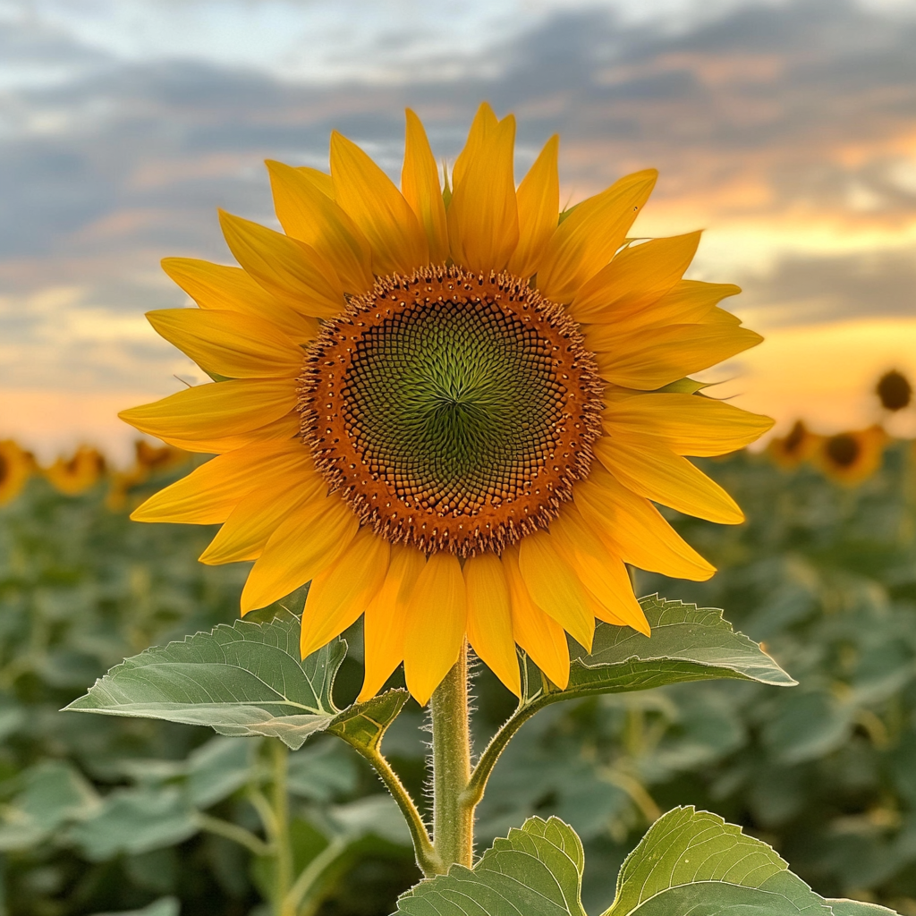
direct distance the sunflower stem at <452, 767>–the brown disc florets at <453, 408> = 0.116 metres.
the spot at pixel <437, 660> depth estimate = 0.507 metres.
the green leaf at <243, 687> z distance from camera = 0.516 metres.
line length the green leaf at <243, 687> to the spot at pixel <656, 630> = 0.129 metres.
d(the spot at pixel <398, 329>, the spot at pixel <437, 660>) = 0.109 metres.
